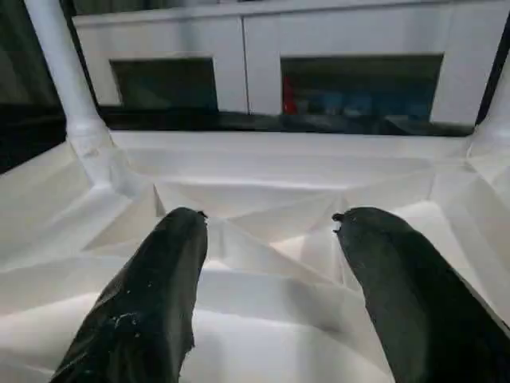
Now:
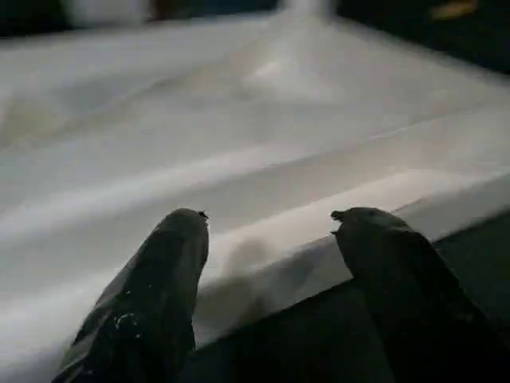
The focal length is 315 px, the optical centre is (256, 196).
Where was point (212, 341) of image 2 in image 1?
out of view
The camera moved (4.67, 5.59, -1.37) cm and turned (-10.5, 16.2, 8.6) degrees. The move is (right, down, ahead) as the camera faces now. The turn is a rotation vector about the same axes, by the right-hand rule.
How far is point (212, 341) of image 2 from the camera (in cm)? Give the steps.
Same point in image 1: out of view, so can't triangulate
Depth by eye ≈ 12.3 cm
